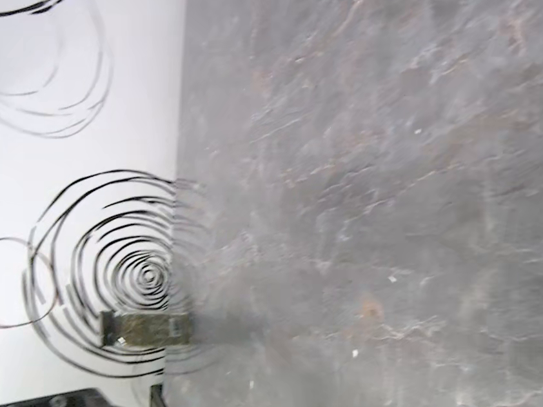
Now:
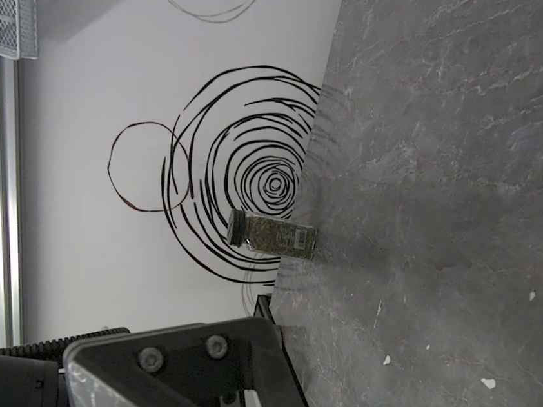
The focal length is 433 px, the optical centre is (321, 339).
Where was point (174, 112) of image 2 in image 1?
[28, 225]
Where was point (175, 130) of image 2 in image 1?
[31, 242]
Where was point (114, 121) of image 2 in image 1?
out of view
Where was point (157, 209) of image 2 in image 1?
[23, 323]
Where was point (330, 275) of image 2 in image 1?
[208, 356]
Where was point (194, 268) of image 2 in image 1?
[73, 373]
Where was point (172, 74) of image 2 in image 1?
[19, 190]
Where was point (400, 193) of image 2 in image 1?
[250, 275]
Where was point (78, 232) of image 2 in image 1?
out of view
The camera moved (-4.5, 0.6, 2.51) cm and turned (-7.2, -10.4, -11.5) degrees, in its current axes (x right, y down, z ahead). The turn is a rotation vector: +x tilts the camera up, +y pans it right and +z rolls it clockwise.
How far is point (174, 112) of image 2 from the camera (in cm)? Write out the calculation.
In image 1: (28, 225)
Lens distortion: small, but non-square pixels can throw off triangulation
Depth by eye ≈ 61.9 cm
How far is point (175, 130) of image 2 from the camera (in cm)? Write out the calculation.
In image 1: (31, 242)
Lens distortion: small, but non-square pixels can throw off triangulation
Depth by eye ≈ 62.9 cm
